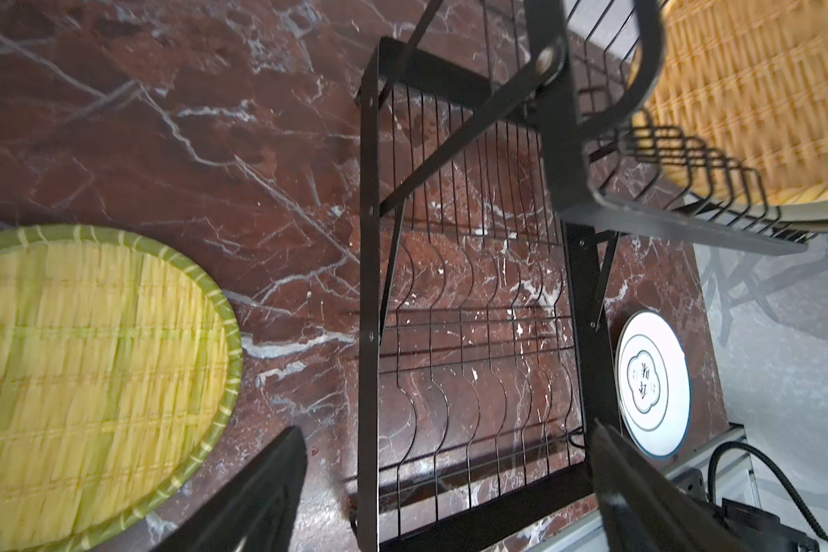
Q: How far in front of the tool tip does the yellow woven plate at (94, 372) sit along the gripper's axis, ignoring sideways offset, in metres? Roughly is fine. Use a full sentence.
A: The forward offset of the yellow woven plate at (94, 372) from the gripper's fingertips along the gripper's axis is 0.10 metres.
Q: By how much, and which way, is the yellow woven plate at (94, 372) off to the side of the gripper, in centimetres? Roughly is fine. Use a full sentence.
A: The side-to-side move that centers the gripper on the yellow woven plate at (94, 372) is 23 centimetres to the left.
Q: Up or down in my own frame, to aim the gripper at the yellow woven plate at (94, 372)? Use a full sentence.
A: To aim directly at the yellow woven plate at (94, 372), the end effector must shift, in its own frame, down.
